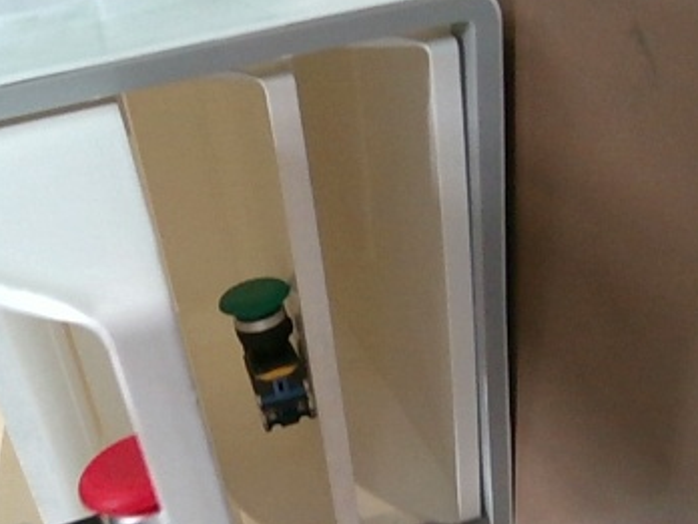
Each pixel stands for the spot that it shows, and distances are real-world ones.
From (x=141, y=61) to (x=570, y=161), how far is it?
15.5cm

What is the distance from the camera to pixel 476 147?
12.76 inches

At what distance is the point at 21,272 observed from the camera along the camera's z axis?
16.8 centimetres

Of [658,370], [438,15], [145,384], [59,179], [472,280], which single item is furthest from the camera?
[472,280]

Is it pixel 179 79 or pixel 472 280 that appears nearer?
pixel 179 79

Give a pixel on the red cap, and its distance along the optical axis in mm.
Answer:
(119,478), 234 mm

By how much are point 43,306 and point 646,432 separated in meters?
0.209

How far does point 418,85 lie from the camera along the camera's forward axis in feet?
1.117

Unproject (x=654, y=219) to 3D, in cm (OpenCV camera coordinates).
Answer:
(9.3, -1.3, 24.7)

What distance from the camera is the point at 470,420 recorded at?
0.386 metres

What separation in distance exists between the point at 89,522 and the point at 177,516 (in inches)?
5.65

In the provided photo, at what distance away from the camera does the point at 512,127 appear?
325mm

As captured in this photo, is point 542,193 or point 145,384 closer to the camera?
point 145,384

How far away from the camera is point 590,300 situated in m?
0.293

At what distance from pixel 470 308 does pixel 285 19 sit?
0.501 feet

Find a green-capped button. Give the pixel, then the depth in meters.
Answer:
(259, 306), 0.404 meters

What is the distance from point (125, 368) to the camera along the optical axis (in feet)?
0.534

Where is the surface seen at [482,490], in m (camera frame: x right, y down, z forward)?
(0.069, 0.120, 0.408)

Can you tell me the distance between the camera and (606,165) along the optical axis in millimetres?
266
